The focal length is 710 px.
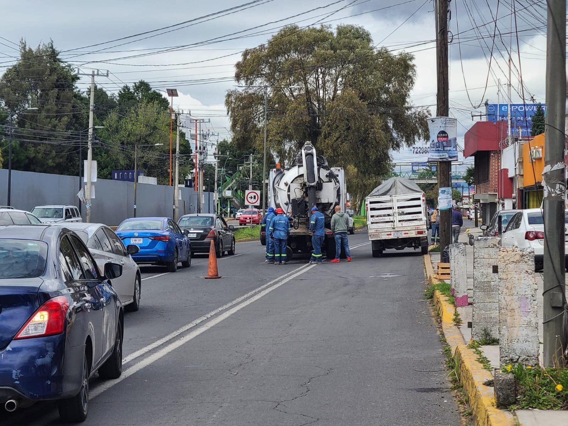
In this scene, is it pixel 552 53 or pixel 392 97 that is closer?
pixel 552 53

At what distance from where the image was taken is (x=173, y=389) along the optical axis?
6.81 m

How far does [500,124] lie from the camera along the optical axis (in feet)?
181

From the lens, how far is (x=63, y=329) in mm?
5102

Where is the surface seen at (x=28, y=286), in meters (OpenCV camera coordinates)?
(-1.85, 0.53, 5.15)

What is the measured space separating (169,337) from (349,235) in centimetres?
4165

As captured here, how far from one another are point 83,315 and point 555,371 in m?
3.67

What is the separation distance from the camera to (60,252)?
234 inches

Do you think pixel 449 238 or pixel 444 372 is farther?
pixel 449 238

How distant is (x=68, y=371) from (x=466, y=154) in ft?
213

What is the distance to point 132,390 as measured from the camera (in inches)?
267

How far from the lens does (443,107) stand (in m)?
19.0

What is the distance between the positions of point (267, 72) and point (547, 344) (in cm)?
4562

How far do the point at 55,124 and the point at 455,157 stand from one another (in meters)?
66.0

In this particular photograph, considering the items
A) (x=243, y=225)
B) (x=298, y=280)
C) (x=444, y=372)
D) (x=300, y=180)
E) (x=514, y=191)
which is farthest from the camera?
(x=243, y=225)

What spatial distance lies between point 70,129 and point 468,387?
253ft

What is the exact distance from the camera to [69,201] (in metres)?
53.1

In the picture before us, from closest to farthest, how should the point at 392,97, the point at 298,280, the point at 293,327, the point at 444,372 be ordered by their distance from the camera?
the point at 444,372 → the point at 293,327 → the point at 298,280 → the point at 392,97

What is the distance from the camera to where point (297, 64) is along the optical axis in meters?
48.8

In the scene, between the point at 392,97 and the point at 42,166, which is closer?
the point at 392,97

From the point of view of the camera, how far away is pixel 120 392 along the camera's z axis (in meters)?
6.70

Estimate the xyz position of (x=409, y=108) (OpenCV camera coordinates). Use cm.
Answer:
(909, -758, 5131)

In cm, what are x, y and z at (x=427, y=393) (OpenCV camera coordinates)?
(133, 167, 660)
